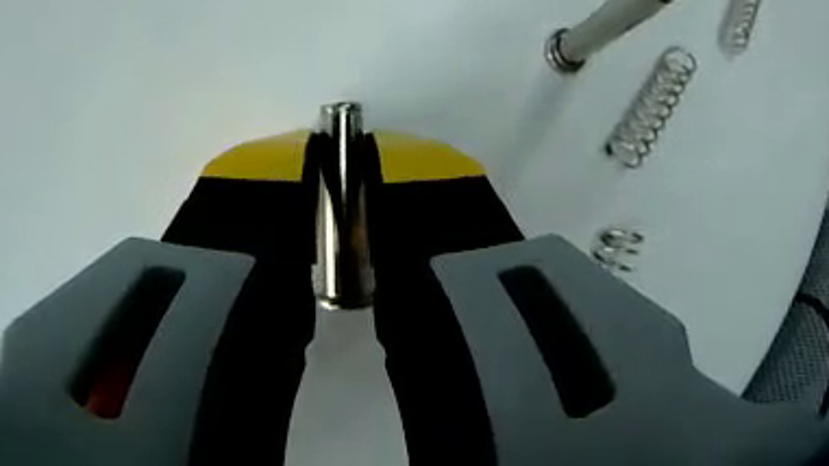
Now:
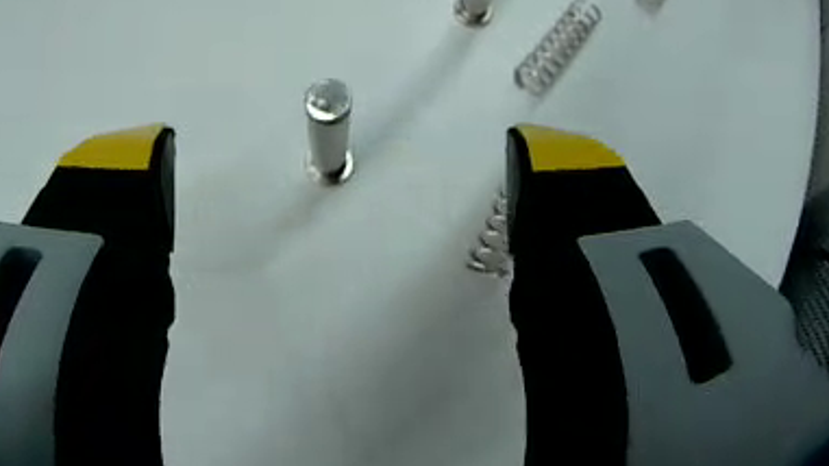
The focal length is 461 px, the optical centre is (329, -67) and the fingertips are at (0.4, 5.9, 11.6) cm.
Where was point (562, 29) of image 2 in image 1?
[659, 88]
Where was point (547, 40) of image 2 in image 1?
[642, 101]
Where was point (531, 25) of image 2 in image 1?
[625, 77]
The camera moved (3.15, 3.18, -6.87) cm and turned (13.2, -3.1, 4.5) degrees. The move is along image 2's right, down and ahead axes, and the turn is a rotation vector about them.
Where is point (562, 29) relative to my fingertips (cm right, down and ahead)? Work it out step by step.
Same point in image 1: (659, 88)
Lens distortion: too large to triangulate
Depth ~ 18.1 cm
Right of the camera ~ 10.2 cm
Down from the camera ~ 4.2 cm
Offset = (right, down, depth) - fingertips = (10.2, 4.2, 18.1) - (0.4, 5.9, 11.6) = (9.8, -1.7, 6.5) cm
Between the fingers? no
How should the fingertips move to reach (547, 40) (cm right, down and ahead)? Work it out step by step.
Same point in image 1: (642, 101)
Lens distortion: too large to triangulate
Depth ~ 17.7 cm
Right of the camera ~ 9.2 cm
Down from the camera ~ 4.5 cm
Offset = (right, down, depth) - fingertips = (9.2, 4.5, 17.7) - (0.4, 5.9, 11.6) = (8.8, -1.4, 6.1) cm
Between the fingers? no
